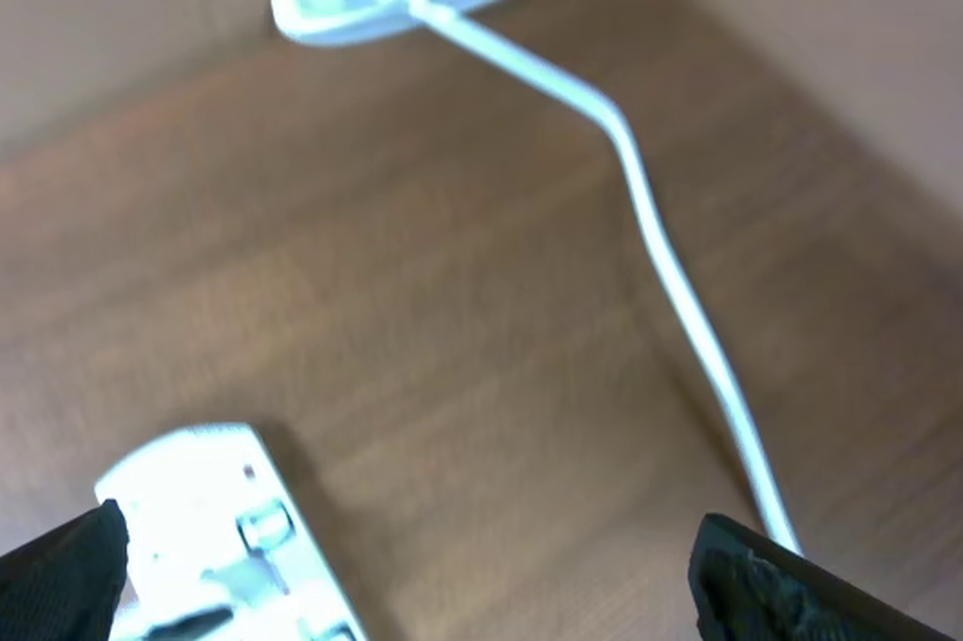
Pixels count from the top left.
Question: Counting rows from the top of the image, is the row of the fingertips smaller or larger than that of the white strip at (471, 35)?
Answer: Larger

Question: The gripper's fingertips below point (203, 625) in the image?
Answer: No

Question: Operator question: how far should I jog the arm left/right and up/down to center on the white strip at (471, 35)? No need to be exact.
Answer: Right by 35 mm, up by 83 mm

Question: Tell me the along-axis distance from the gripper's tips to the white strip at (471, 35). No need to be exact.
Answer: About 329 mm

